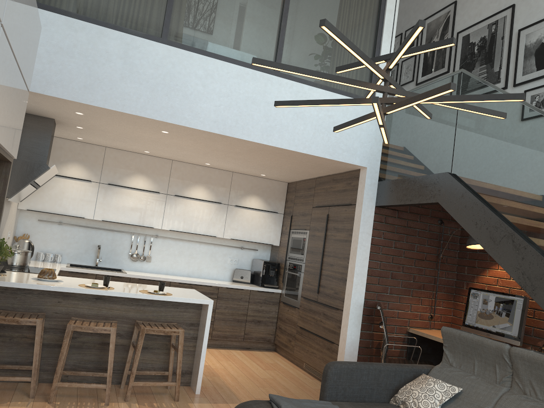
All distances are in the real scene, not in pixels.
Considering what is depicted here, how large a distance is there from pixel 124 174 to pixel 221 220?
1.43 metres

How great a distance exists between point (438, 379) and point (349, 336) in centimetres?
158

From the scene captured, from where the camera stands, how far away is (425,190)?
436 cm

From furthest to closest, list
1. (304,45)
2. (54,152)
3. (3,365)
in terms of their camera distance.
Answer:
1. (54,152)
2. (304,45)
3. (3,365)

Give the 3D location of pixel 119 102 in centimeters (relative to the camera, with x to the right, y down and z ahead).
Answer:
(-133, -89, 413)

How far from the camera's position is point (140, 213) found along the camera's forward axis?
6.17m

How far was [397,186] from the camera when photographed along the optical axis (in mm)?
4772

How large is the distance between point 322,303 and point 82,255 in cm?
320

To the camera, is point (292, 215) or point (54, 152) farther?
point (292, 215)

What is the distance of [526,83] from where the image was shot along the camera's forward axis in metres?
4.98

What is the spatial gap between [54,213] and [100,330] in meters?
2.59

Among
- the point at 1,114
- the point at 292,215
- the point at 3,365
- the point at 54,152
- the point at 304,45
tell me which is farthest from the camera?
the point at 292,215

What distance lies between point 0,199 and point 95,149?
11.6 feet

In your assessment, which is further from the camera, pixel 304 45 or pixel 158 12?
pixel 304 45

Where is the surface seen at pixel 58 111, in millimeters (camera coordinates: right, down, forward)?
(-2008, -873, 4434)

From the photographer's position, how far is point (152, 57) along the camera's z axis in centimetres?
424

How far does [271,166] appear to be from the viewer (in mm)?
5814

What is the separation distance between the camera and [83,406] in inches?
143

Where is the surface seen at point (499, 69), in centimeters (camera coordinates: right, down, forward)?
(257, -153, 534)

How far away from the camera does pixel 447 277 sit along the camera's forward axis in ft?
17.7

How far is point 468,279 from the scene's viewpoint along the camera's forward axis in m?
5.27

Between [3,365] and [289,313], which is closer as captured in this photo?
[3,365]

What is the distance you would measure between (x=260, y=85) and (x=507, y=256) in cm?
268
